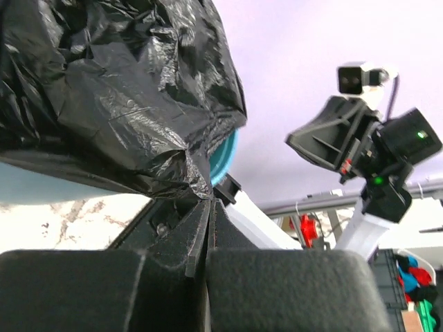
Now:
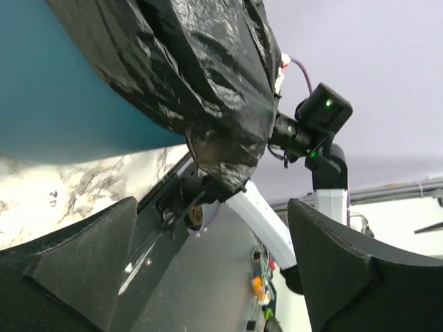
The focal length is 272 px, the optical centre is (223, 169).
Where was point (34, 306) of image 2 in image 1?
on the gripper
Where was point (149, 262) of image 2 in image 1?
hidden
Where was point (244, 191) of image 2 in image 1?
[233, 202]
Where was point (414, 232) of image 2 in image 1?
[420, 232]
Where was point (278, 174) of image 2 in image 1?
[277, 178]
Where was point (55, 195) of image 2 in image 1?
[46, 226]
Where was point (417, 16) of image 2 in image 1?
[409, 16]
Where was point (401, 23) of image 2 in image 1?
[392, 24]
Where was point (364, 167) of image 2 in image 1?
hidden
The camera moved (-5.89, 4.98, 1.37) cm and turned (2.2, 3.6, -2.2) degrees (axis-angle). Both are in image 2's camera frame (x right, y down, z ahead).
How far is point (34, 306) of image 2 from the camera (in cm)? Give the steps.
Match in image 1: it moves with the camera, so can't triangulate
Depth ≈ 6.8 cm
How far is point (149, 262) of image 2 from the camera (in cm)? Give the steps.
Match in image 1: hidden, so can't triangulate
Depth ≈ 46.9 cm
